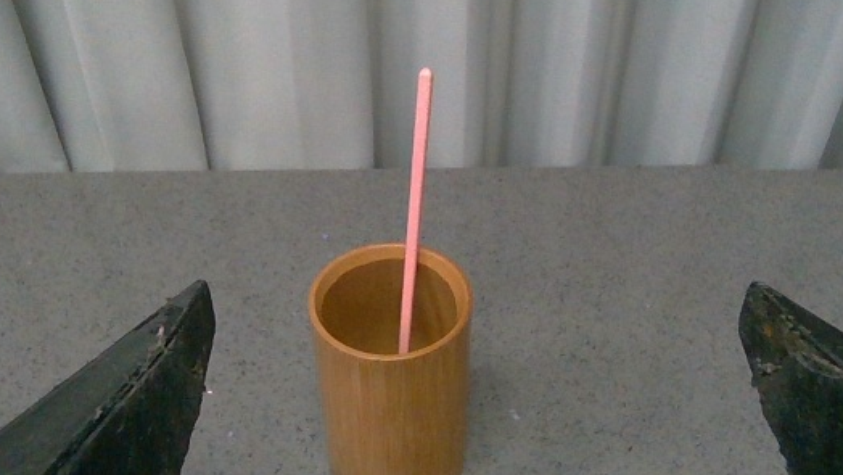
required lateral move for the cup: Left
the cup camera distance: 29.8 cm
